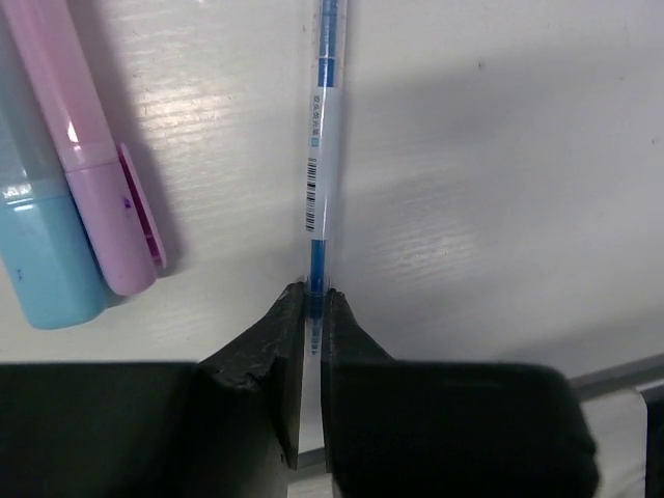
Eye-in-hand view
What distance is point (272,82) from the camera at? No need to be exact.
13 centimetres
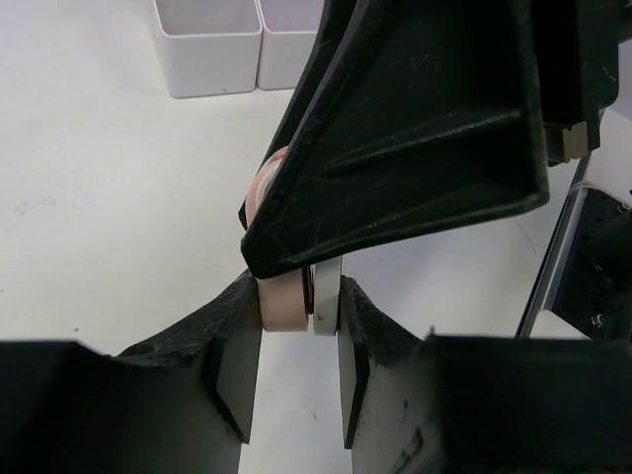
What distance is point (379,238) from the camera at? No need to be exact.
11 centimetres
